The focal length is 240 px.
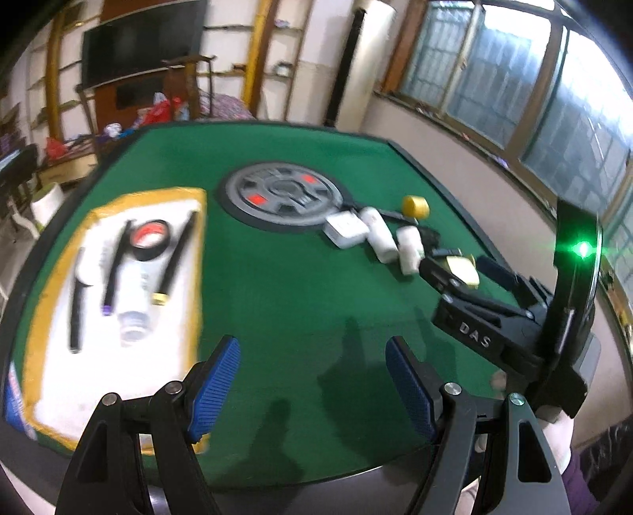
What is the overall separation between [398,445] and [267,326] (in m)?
0.170

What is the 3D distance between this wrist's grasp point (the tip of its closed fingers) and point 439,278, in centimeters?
10.0

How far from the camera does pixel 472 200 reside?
1.065m

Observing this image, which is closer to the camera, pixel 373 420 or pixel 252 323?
pixel 373 420

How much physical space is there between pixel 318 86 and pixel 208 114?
109.4 centimetres

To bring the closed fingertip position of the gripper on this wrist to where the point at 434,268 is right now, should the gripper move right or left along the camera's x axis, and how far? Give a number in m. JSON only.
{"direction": "right", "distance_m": 0.091}

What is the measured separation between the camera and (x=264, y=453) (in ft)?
0.490

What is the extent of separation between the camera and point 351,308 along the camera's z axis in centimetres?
26.1

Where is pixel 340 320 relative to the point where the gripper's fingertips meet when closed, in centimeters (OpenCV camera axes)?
(2.9, 1.5, 11.8)

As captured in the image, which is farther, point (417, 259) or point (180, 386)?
point (417, 259)

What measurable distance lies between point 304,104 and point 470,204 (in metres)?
1.732

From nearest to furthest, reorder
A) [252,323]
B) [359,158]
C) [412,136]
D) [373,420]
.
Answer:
[373,420] < [252,323] < [359,158] < [412,136]

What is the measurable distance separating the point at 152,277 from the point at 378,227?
0.944 feet

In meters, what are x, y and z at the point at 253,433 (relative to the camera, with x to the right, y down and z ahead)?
(-0.047, 0.128, 0.159)

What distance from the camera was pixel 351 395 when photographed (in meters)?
0.196

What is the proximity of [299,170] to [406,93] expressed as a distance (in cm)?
187.6

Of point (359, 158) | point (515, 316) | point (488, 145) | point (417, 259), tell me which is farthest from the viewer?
point (488, 145)

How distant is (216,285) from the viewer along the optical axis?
243mm

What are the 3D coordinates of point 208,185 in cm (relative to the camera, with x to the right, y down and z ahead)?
(-17.4, -14.4, 36.1)

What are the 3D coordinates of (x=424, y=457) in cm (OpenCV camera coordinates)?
(10.2, 16.9, 15.7)

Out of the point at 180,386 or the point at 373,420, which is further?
the point at 373,420

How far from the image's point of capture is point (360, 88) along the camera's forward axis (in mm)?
1520

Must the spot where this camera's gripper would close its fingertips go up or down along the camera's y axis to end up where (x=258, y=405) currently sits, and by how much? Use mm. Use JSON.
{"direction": "down", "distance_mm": 75}

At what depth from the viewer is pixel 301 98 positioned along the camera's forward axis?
1836 millimetres

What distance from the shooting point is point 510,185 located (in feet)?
2.705

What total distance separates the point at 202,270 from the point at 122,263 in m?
0.103

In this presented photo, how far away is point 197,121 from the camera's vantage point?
0.595m
